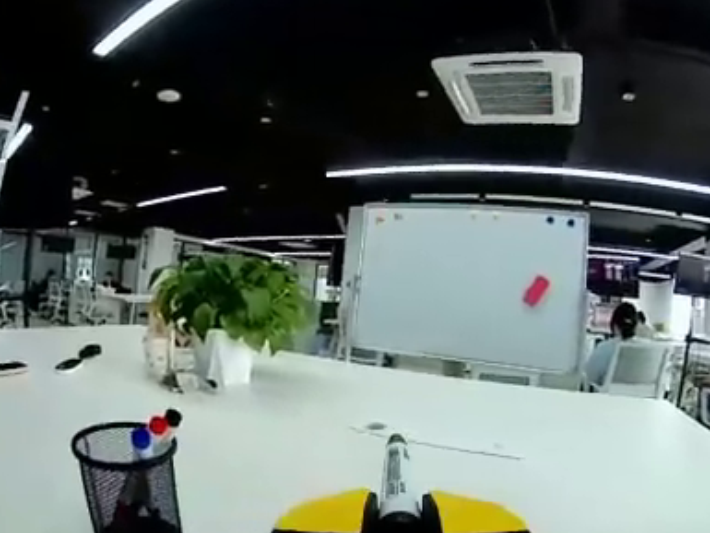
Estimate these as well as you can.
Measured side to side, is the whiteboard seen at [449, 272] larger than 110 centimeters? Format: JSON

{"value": false}

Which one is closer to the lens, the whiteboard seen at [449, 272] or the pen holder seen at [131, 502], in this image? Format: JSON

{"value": "pen holder"}

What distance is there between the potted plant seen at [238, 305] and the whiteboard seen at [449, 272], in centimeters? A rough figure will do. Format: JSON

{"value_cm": 90}

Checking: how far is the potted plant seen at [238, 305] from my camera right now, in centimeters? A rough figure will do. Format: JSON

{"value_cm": 76}

